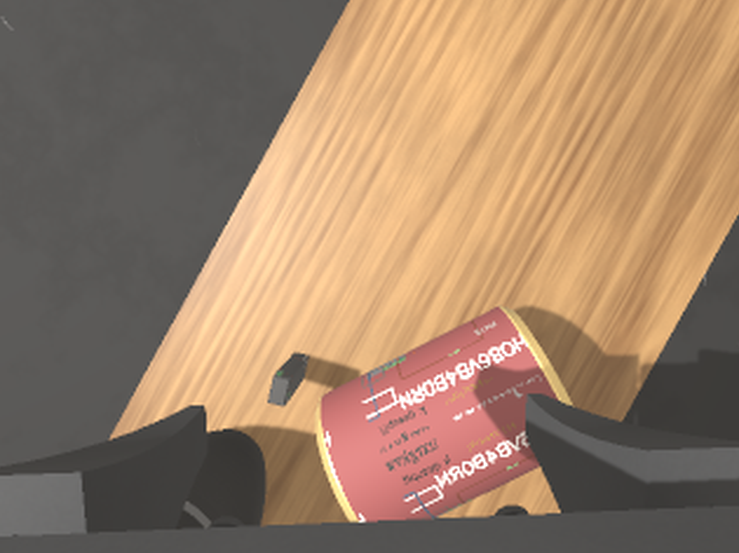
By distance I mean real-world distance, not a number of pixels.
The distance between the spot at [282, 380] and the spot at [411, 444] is 68 mm.
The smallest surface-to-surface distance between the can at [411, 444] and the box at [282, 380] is 14 mm.
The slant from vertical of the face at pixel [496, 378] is 62°.
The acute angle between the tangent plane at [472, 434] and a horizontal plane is 2°.
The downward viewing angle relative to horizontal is 84°.
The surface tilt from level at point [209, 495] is 89°.
